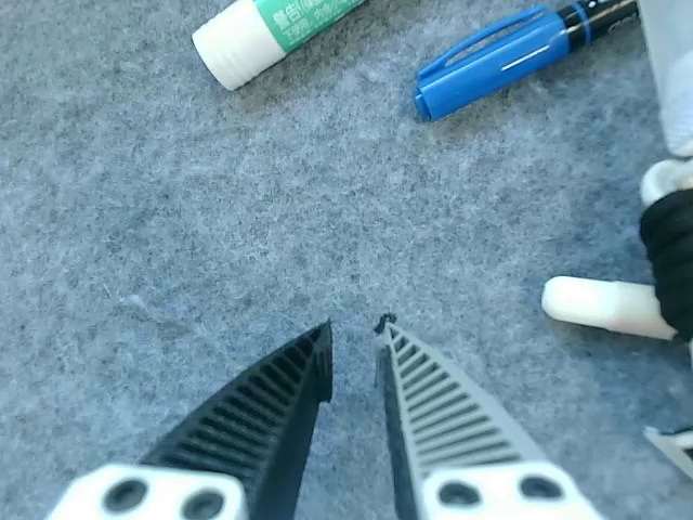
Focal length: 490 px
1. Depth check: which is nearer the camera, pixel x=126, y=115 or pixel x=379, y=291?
pixel x=379, y=291
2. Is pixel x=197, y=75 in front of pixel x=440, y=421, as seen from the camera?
no
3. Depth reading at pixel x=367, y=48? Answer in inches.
about 6.7 in
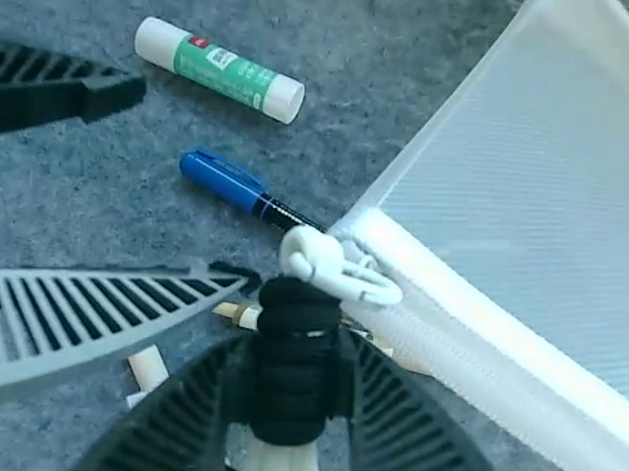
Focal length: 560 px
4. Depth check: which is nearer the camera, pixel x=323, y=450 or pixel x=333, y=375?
pixel x=333, y=375
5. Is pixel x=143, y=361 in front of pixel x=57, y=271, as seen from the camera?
no
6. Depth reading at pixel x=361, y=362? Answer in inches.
about 4.5 in
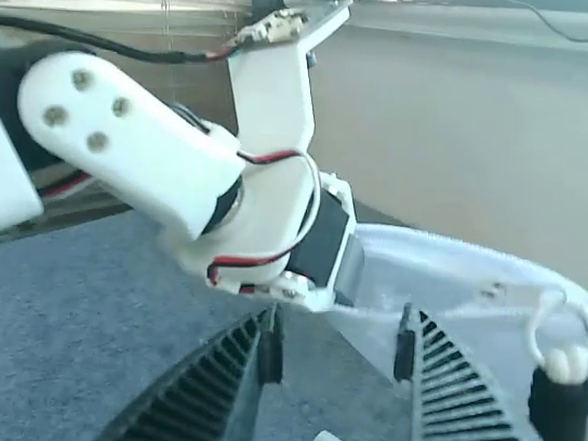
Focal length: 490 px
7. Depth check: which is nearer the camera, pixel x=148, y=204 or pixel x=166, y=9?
pixel x=148, y=204
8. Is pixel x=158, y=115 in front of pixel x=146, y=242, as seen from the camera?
yes
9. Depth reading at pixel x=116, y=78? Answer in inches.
about 4.8 in
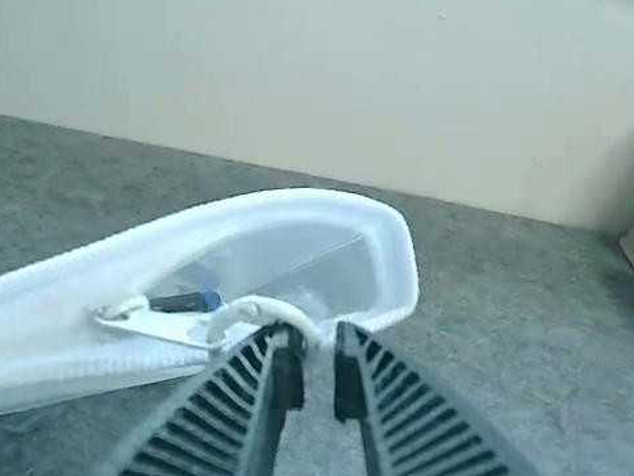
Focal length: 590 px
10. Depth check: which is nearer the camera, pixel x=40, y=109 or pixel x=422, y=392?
pixel x=422, y=392
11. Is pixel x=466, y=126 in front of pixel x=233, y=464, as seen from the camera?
no
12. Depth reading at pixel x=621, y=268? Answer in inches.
about 22.2 in
